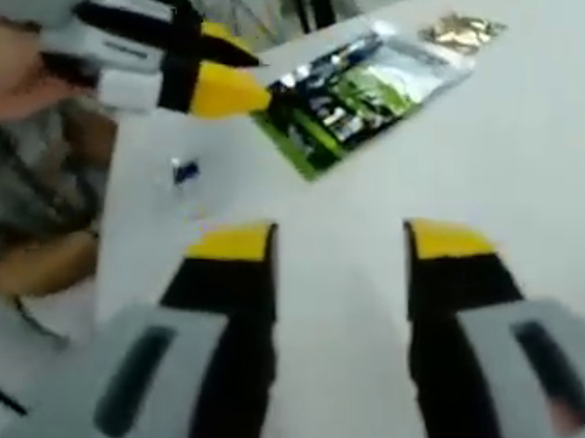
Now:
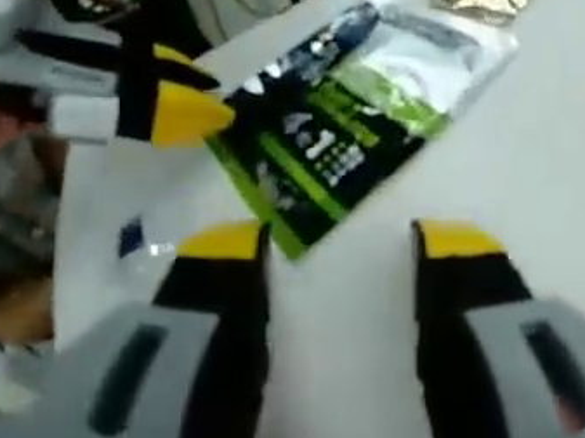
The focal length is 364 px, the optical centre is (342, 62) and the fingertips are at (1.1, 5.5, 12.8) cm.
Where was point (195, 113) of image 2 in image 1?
[233, 91]
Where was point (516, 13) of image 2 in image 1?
[480, 45]
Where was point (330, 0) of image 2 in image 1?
[343, 30]
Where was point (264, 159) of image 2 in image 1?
[295, 125]
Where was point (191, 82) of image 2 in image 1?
[233, 61]
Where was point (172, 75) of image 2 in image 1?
[216, 54]
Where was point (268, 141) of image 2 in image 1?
[299, 114]
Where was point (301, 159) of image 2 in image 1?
[321, 125]
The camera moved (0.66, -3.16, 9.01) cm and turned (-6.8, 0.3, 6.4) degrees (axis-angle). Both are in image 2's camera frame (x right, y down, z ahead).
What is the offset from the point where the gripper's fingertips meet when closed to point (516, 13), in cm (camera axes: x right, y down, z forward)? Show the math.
Match in image 1: (480, 45)
Lens distortion: too large to triangulate
Estimated depth ≈ 20.8 cm
Right of the camera ≈ 10.9 cm
Down from the camera ≈ -3.1 cm
From the fingertips = (right, down, depth) - fingertips = (10.9, -3.1, 20.8) - (1.1, 5.5, 12.8) = (9.8, -8.6, 8.0) cm
Between the fingers? no
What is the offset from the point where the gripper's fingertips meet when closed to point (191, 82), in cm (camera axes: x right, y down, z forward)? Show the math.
Match in image 1: (233, 61)
Lens distortion: too large to triangulate
Estimated depth ≈ 21.3 cm
Right of the camera ≈ -9.4 cm
Down from the camera ≈ 1.3 cm
From the fingertips = (right, down, depth) - fingertips = (-9.4, 1.3, 21.3) - (1.1, 5.5, 12.8) = (-10.5, -4.2, 8.5) cm
Between the fingers? no
